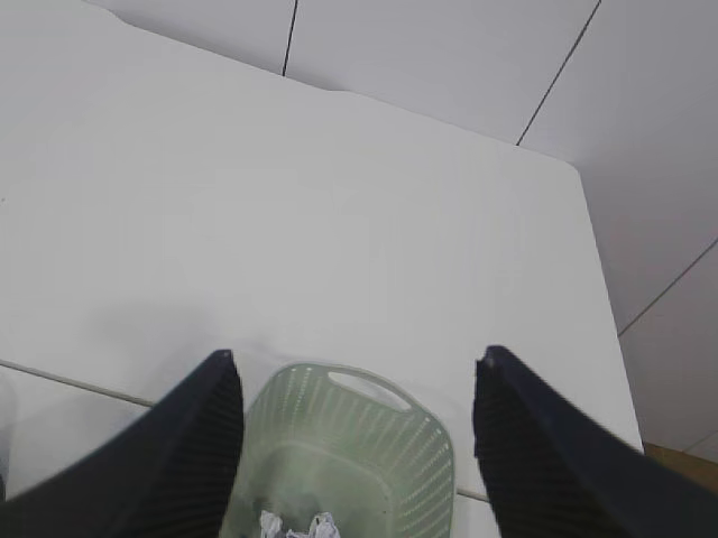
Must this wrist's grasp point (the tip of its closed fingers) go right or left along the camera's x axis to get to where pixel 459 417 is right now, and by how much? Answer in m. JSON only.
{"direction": "right", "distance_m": 0.094}

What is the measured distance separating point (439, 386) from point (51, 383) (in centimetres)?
34.2

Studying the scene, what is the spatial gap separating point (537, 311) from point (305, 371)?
1.129 feet

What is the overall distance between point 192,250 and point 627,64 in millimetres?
644

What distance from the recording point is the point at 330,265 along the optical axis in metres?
0.62

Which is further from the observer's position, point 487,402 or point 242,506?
point 242,506

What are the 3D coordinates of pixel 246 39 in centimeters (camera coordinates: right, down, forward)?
(-17.9, -32.2, 85.9)

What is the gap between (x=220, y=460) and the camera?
0.10 m

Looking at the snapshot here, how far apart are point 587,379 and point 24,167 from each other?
2.138 feet

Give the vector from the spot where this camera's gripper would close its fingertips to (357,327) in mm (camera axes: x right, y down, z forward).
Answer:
(-3, 58, 445)

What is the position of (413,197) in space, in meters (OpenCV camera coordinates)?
(0.070, -0.067, 0.742)

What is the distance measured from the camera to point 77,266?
0.53m

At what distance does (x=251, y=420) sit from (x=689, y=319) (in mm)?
1023

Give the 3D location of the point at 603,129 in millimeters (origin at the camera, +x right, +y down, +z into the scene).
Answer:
(375, -183, 861)

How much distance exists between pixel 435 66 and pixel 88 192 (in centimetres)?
51.7

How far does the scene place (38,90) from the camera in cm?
69.6

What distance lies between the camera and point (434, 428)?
41.3 centimetres

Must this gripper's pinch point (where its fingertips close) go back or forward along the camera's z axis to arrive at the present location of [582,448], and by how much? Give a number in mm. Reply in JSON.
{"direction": "back", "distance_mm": 43}

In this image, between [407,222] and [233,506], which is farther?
[407,222]

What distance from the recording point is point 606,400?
586 mm

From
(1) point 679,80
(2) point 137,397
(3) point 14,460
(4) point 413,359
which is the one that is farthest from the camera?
(1) point 679,80

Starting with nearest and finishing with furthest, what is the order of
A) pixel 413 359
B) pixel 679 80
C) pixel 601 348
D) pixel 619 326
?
1. pixel 413 359
2. pixel 601 348
3. pixel 679 80
4. pixel 619 326

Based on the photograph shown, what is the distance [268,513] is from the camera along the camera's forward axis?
382 mm

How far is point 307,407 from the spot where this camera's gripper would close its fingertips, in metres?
0.34

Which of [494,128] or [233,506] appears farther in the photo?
[494,128]

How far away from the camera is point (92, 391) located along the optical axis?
454 mm

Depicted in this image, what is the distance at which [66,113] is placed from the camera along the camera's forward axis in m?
0.68
